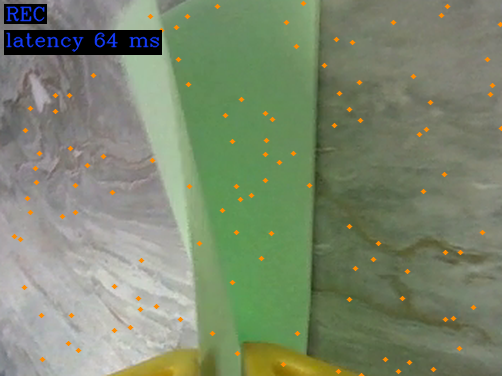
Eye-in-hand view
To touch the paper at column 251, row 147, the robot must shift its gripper 0.7 cm right, 2.2 cm up and 4.3 cm forward.
